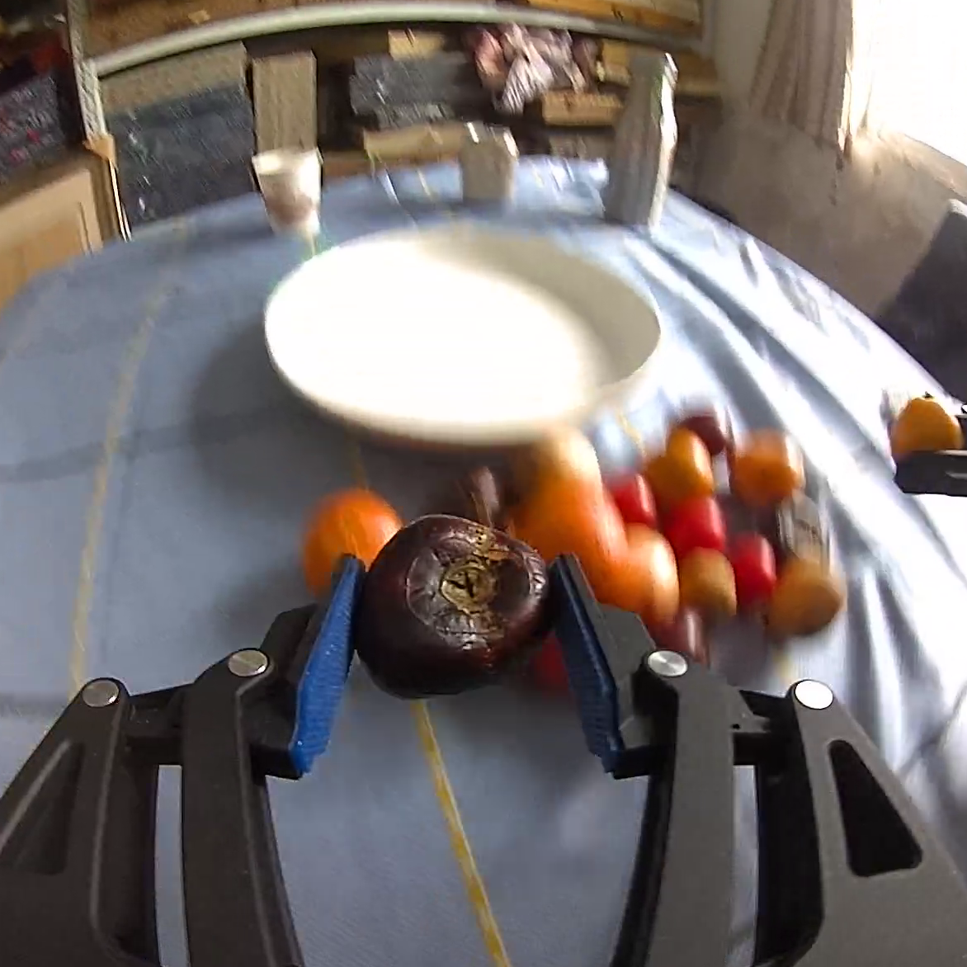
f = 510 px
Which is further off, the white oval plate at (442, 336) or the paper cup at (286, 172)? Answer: The paper cup.
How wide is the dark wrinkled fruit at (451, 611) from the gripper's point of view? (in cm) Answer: 3.9 cm.
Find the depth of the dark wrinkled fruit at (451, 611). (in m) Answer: 0.101 m.
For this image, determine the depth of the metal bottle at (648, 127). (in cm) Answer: 44.6 cm.
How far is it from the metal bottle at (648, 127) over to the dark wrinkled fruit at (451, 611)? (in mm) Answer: 552 mm.
